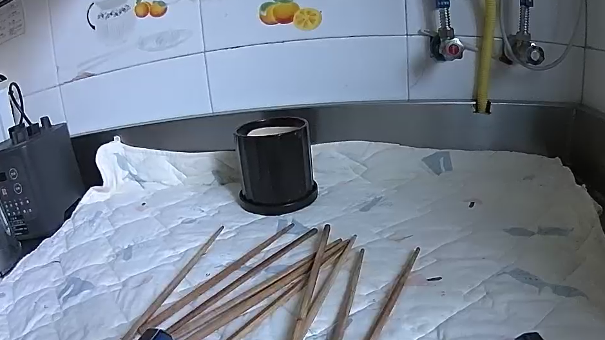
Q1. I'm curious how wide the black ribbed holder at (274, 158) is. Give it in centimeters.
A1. The black ribbed holder at (274, 158) is approximately 9.8 cm in width.

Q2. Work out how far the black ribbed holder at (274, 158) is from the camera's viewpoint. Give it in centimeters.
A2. The camera is separated from the black ribbed holder at (274, 158) by 50.5 cm.

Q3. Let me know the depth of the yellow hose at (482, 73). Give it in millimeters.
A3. Looking through the camera, the yellow hose at (482, 73) is about 587 mm away.

